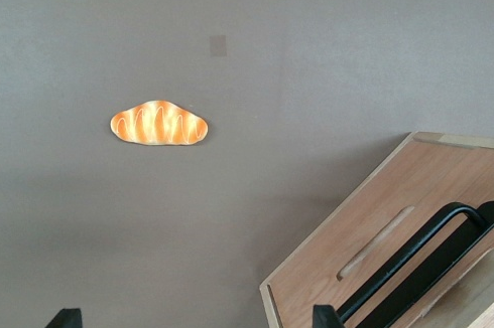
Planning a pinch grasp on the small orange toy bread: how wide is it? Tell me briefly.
The width across the small orange toy bread works out to 2.4 inches.
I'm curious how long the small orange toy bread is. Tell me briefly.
The longest side of the small orange toy bread is approximately 5.2 inches.
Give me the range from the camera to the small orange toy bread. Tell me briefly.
From the lens, the small orange toy bread is about 21.7 inches away.
